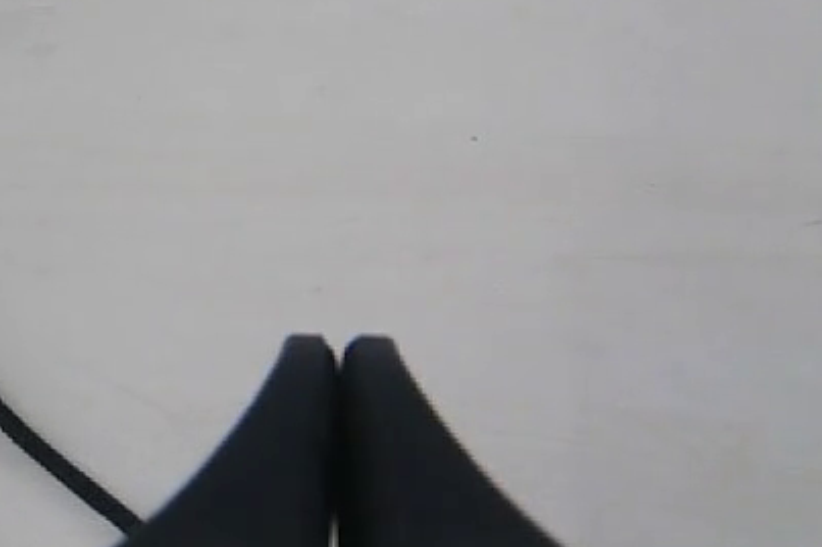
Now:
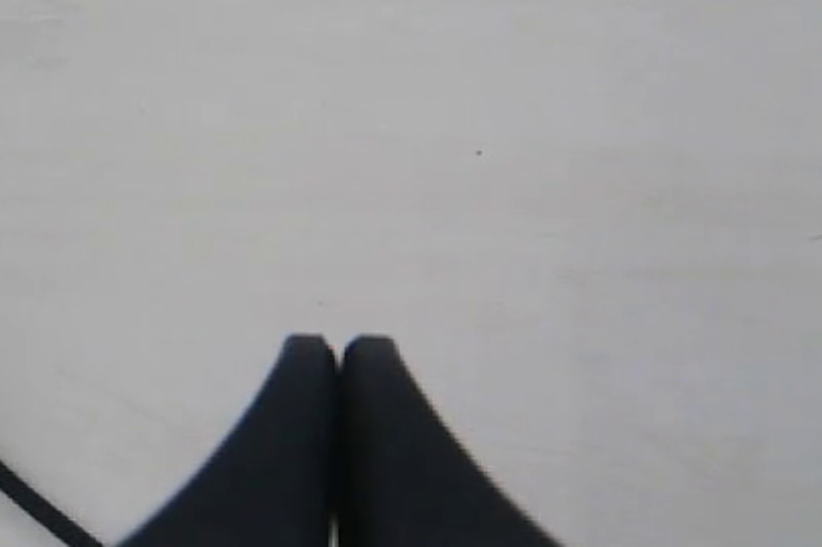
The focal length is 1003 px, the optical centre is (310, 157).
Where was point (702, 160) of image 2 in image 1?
[699, 146]
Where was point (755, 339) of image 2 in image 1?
[752, 325]
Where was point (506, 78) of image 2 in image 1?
[504, 65]
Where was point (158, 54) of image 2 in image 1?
[154, 41]
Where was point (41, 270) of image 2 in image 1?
[38, 257]
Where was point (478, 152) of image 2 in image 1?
[475, 138]
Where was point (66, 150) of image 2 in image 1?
[62, 137]
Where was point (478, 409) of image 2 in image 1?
[475, 395]
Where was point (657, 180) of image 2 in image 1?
[655, 166]
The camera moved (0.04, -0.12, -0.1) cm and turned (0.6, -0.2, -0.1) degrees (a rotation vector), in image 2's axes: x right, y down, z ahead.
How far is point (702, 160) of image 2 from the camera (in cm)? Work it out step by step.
In image 1: (699, 146)
Lens distortion: small
Without the rotation = (699, 146) rotated by (-0.6, 0.2, 0.1) degrees = (703, 157)
Disparity in y = 157 − 160 = -3 px, too small to triangulate
Depth by eye ≈ 40.5 cm
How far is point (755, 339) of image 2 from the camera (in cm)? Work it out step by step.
In image 1: (752, 325)
Lens distortion: small
Without the rotation = (752, 325) rotated by (-0.6, 0.2, 0.1) degrees = (757, 337)
Disparity in x = 757 − 755 = 2 px, too small to triangulate
Depth by eye ≈ 35.7 cm
